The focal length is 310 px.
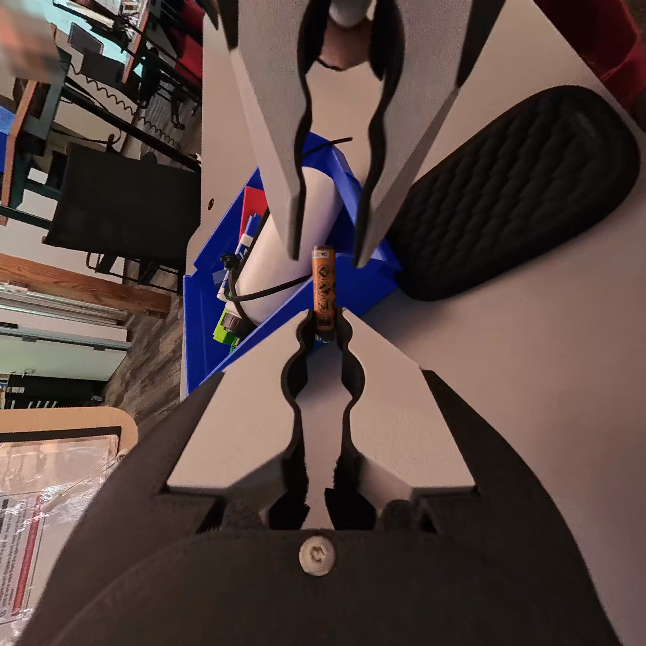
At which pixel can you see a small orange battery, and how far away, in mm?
(323, 286), 138 mm

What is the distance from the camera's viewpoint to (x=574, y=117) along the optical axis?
0.22m

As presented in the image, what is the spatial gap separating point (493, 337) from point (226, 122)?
98.0 cm

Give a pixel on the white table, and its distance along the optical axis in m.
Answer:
(518, 410), 0.219 m

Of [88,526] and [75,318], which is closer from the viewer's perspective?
[88,526]

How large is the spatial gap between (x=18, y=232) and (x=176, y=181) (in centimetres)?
467.8

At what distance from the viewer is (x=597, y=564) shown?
0.17 meters

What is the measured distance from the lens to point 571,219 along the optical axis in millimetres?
211

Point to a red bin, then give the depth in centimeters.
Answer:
(597, 31), 75.2 centimeters

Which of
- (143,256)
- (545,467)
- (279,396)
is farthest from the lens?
(143,256)

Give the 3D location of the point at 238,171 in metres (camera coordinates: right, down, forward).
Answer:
(-0.204, -0.360, 0.775)

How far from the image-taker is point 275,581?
0.147 feet

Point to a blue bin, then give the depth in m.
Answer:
(198, 310), 0.478 m

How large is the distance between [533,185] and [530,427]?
0.577ft

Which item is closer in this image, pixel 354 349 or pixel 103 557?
pixel 103 557

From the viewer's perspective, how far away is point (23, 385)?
153.16 inches

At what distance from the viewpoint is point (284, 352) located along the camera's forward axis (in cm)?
10.4

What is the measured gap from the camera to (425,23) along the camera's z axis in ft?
0.32

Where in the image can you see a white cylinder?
(302, 250)

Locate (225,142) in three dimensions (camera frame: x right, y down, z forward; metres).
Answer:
(-0.268, -0.493, 0.893)

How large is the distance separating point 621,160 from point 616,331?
0.11 meters

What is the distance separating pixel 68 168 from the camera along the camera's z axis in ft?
3.19
